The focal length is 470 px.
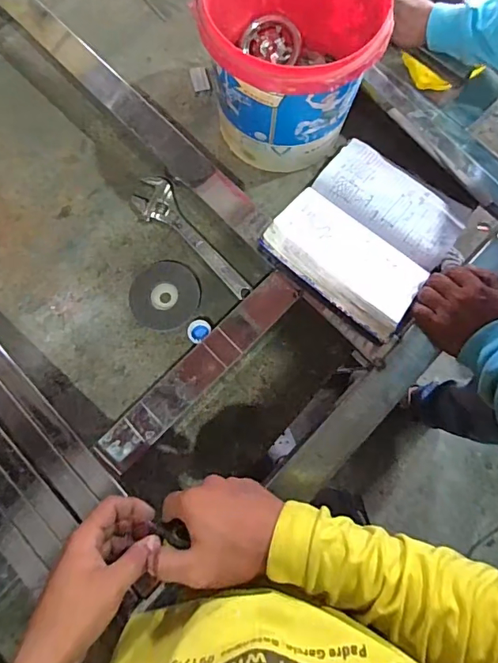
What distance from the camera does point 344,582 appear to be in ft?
1.307

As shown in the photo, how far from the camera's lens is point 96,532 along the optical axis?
0.454m

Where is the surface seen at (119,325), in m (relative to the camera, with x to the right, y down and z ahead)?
(-0.182, -0.016, 0.669)

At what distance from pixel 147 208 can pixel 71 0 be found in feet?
1.411

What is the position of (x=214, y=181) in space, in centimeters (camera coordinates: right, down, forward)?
(-4.9, -22.0, 64.8)

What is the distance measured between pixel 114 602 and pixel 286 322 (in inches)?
14.44

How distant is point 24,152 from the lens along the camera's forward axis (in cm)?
70.6

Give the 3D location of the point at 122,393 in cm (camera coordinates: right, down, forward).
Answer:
(-17.3, 7.6, 66.1)

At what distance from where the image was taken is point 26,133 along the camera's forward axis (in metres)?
0.714

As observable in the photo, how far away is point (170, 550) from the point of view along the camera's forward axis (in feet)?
1.414

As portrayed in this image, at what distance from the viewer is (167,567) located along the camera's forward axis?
424 millimetres

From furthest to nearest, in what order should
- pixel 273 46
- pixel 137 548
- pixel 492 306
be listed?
pixel 273 46, pixel 492 306, pixel 137 548

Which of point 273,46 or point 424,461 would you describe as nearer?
point 273,46

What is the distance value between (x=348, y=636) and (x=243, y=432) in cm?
30.3

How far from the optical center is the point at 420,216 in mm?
657

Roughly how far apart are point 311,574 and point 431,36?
704mm

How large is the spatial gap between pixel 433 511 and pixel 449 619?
112.4 cm

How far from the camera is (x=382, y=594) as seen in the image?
1.268 ft

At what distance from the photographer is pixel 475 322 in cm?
57.7

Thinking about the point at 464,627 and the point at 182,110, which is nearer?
the point at 464,627

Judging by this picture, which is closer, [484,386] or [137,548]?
[137,548]

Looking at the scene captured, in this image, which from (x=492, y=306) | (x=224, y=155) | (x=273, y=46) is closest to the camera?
(x=492, y=306)

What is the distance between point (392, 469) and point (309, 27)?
1166mm
